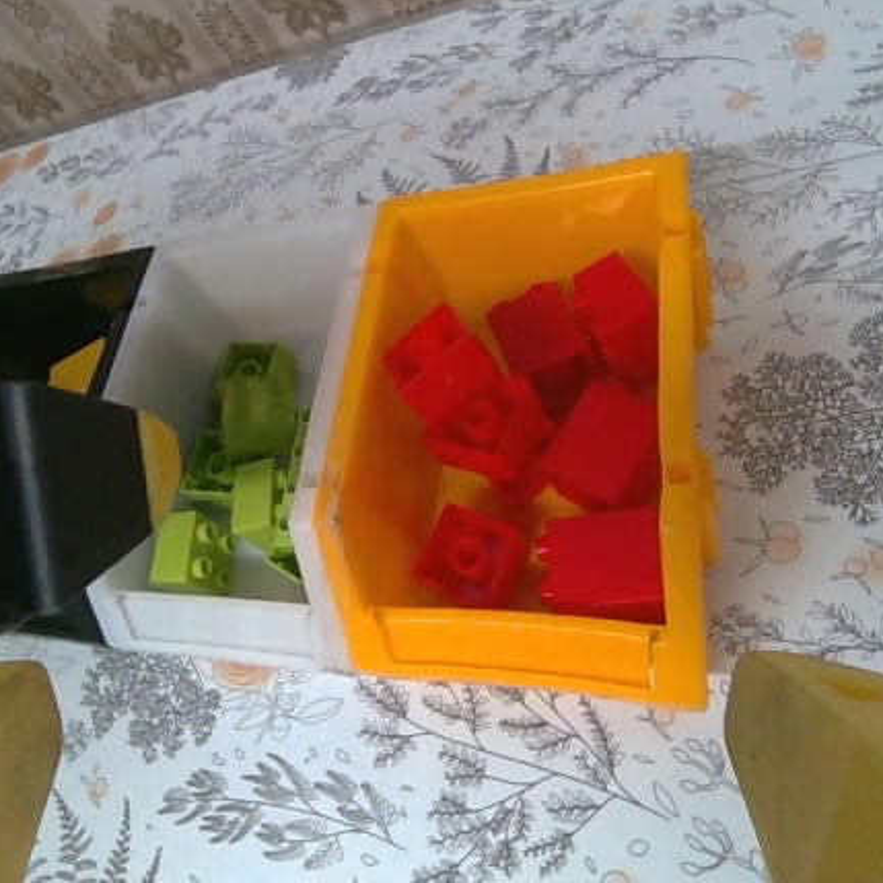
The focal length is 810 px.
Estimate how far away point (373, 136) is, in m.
0.481
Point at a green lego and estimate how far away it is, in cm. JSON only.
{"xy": [196, 554], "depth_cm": 34.9}
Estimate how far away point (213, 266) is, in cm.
37.8
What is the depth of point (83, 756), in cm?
36.0
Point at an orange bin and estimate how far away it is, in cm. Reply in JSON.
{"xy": [470, 245], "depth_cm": 32.8}
